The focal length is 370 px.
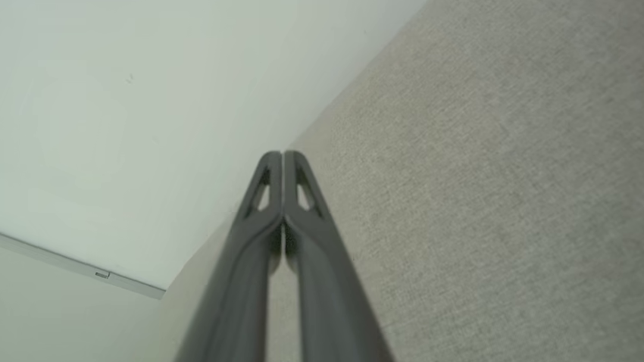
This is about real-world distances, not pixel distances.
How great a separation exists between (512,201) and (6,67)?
2.627 feet

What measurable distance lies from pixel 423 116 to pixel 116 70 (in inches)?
22.09

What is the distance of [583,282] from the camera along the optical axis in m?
0.17

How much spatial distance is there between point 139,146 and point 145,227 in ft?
0.85

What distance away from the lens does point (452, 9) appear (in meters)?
0.33

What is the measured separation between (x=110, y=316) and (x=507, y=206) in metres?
1.12

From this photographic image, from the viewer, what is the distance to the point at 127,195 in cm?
81.2

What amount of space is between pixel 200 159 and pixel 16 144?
398mm

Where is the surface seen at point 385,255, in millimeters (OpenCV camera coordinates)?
(41, 49, 258)

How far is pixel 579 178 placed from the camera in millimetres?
182

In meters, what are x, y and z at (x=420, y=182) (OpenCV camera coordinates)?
(0.065, 0.000, 0.259)

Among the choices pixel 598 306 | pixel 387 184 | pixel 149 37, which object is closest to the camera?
pixel 598 306

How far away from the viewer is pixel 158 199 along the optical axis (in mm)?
824

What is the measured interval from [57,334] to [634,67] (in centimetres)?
118.0

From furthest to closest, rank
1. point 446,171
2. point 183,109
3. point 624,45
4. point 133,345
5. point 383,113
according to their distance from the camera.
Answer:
point 133,345
point 183,109
point 383,113
point 446,171
point 624,45

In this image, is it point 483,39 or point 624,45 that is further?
point 483,39

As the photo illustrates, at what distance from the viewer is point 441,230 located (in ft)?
0.76

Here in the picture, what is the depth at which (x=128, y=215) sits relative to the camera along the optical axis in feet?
2.82

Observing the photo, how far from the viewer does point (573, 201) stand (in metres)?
0.18

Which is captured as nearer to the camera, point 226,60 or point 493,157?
point 493,157

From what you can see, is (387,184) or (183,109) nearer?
(387,184)

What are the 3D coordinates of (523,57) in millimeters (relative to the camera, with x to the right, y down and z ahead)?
(124, -76, 234)

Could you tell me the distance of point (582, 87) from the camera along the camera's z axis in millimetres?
197
